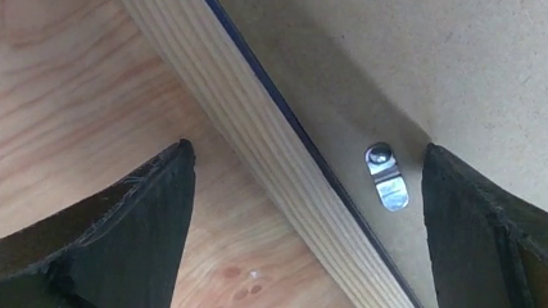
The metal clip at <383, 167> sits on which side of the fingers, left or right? Right.
